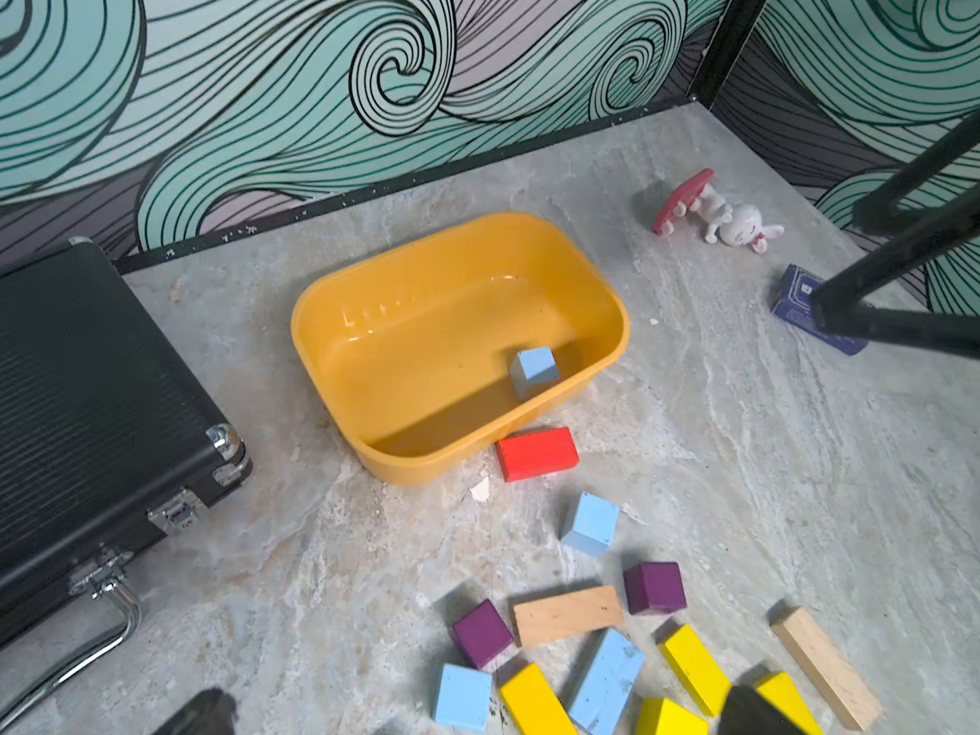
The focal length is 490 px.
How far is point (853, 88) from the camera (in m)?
0.592
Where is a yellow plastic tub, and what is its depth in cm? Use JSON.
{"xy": [409, 331], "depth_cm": 43.3}
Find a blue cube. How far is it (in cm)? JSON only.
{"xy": [588, 533], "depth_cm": 34.6}
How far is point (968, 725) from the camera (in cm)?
35.1
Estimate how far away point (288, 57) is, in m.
0.415
